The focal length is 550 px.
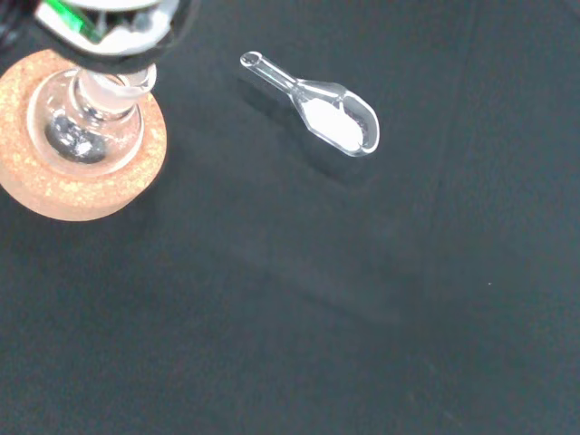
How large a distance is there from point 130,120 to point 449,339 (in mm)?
267

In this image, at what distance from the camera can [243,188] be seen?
0.331m

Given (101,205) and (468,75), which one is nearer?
(101,205)

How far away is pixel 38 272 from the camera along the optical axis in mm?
263

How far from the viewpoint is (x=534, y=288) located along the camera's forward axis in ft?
1.488

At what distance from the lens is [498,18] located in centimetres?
50.9

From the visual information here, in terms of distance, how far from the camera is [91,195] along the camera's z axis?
0.253 meters

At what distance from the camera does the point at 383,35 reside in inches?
16.68

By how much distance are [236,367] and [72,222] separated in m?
0.116

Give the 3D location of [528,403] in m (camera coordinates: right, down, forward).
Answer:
(0.178, 0.140, 0.422)

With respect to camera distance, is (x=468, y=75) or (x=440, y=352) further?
(x=468, y=75)

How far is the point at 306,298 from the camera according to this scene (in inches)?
13.30

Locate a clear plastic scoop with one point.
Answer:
[322, 106]

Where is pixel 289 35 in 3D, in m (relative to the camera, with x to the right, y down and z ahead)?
(-0.002, -0.123, 0.375)

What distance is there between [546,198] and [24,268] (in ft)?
1.368

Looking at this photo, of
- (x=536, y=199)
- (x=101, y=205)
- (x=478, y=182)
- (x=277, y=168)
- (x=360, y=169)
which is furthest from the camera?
(x=536, y=199)

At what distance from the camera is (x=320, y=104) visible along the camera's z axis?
1.173ft

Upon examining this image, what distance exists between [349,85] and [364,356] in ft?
0.614
